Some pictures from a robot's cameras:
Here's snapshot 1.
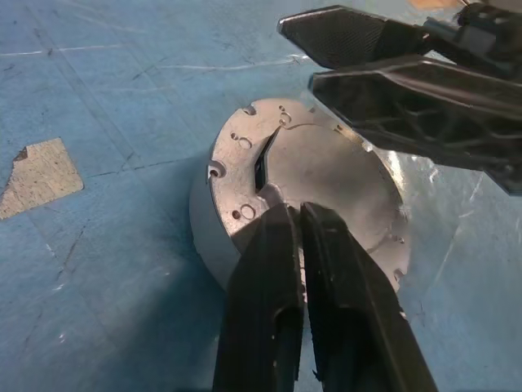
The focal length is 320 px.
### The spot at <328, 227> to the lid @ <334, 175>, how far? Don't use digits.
Five centimetres.

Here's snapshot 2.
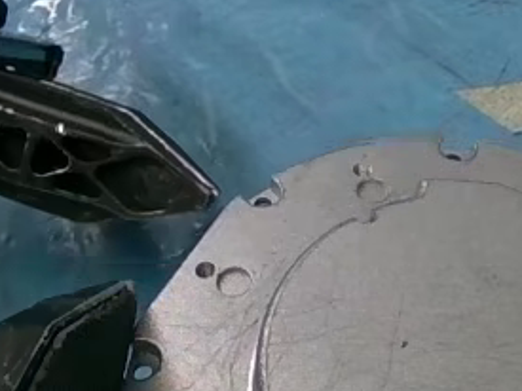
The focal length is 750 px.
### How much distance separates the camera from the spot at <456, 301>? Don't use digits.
Nine centimetres.

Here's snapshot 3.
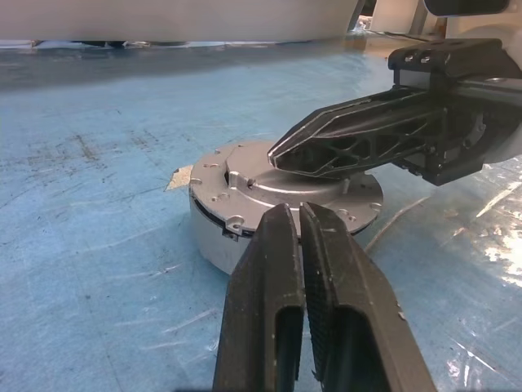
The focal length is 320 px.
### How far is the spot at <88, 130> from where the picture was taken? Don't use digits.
Twenty-nine centimetres.

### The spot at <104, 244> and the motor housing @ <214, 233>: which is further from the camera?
The spot at <104, 244>.

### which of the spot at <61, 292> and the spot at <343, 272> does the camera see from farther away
The spot at <61, 292>.

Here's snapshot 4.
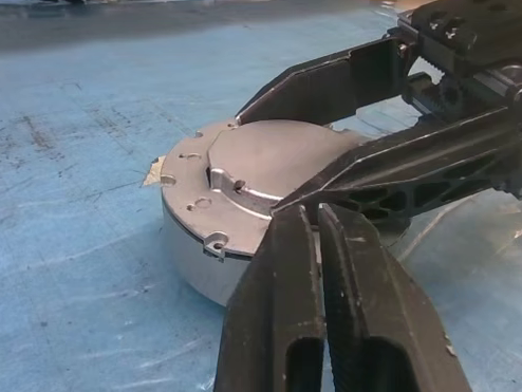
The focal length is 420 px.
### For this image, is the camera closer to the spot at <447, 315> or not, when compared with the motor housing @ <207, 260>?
No.

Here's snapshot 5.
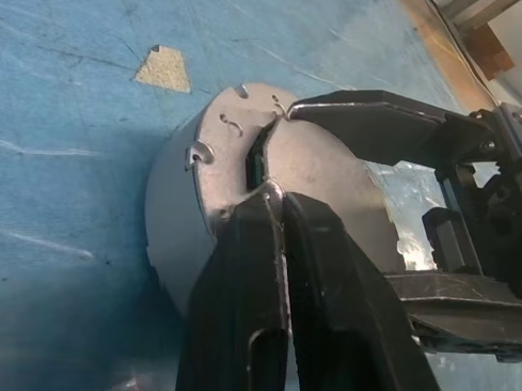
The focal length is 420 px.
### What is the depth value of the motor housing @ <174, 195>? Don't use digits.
Eleven centimetres.

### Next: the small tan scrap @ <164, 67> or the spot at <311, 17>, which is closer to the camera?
The small tan scrap @ <164, 67>.

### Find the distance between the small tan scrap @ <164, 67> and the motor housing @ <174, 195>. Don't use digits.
Eight centimetres.

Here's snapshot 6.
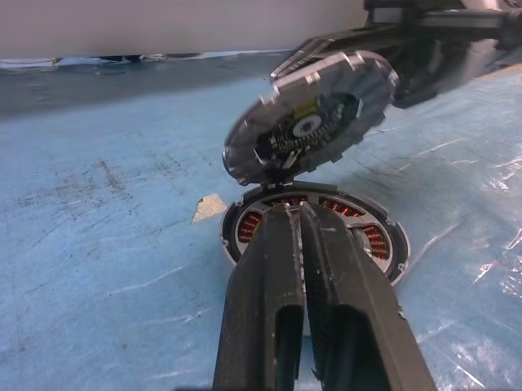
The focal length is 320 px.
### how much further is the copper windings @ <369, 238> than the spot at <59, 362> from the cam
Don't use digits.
Three centimetres.

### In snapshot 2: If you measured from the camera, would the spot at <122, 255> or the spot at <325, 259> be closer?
The spot at <325, 259>.

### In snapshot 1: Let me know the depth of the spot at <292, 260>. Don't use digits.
Seven centimetres.

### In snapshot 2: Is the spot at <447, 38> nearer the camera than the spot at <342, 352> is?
No.

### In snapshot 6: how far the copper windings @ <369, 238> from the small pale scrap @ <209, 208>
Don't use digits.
Eleven centimetres.

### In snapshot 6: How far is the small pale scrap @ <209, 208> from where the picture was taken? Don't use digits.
Twenty-three centimetres.

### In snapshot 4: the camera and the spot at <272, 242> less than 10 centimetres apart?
Yes.

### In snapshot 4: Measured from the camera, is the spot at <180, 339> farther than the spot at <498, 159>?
Yes.

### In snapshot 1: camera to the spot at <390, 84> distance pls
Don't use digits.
Nine centimetres.

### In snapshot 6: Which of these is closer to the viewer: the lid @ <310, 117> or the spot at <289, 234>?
The spot at <289, 234>.

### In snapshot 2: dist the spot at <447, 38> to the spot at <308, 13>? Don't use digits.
Six centimetres.

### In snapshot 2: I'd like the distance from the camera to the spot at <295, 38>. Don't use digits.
Twenty-seven centimetres.

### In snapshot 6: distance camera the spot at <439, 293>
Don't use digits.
Eighteen centimetres.

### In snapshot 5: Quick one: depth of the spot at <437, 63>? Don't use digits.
Sixty-six centimetres.

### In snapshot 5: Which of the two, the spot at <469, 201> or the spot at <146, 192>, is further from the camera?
The spot at <469, 201>.

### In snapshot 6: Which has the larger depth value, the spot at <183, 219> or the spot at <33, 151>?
The spot at <33, 151>.

